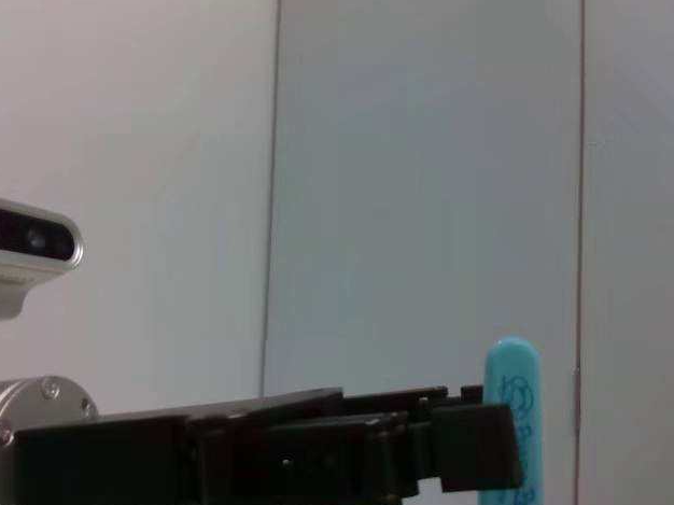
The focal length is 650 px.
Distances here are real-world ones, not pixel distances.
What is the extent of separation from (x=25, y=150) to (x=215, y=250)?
0.740 feet

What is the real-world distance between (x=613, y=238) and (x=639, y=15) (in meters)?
0.168

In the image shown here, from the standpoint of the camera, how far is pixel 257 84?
828 mm

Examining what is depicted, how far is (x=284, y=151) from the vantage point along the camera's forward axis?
80.9 centimetres

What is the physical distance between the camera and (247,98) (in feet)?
2.685

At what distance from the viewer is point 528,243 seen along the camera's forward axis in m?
0.539

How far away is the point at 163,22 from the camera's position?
30.27 inches

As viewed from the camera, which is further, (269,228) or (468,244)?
(269,228)

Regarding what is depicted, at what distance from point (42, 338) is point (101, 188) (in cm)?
16.8

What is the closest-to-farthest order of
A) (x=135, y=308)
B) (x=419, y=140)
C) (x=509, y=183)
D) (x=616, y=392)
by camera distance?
(x=616, y=392) → (x=509, y=183) → (x=419, y=140) → (x=135, y=308)

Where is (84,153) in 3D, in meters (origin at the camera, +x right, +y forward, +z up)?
(-0.270, 0.706, 0.106)

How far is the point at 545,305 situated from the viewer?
52.1 centimetres

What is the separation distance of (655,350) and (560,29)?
0.877 ft

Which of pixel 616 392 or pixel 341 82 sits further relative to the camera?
pixel 341 82

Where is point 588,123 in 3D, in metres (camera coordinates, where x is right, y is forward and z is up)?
(0.196, 0.511, 0.101)

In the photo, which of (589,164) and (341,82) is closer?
(589,164)

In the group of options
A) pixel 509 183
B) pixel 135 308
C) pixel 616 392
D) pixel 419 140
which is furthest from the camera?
pixel 135 308

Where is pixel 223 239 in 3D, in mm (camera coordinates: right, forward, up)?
(-136, 784, 16)

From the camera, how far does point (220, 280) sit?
30.68 inches

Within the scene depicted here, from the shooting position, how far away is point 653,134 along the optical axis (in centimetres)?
47.2

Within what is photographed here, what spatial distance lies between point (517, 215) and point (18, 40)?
1.742ft

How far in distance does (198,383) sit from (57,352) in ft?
0.517

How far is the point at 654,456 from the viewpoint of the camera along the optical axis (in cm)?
44.7
